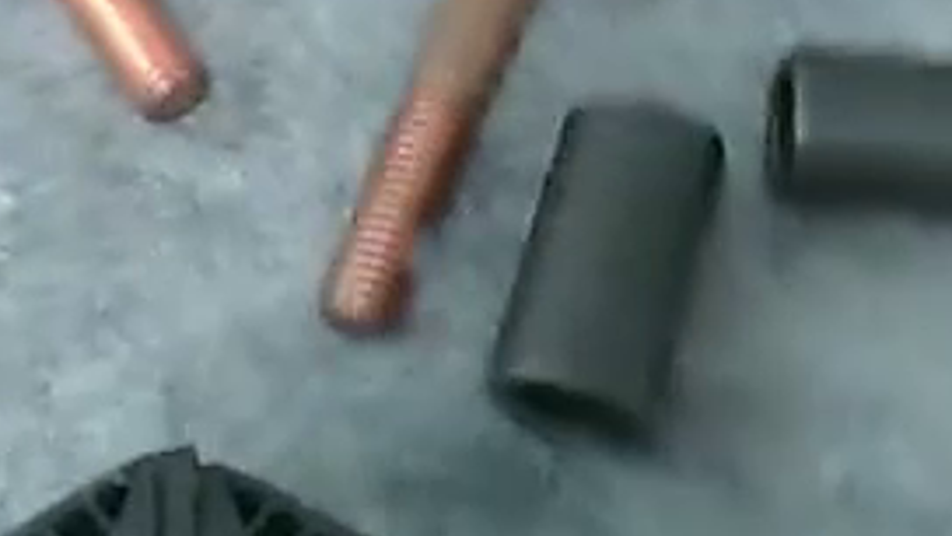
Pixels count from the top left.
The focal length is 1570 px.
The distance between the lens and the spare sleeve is 16cm.
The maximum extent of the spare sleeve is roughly 4cm.
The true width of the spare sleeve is 2cm.
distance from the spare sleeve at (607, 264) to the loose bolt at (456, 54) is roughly 3cm
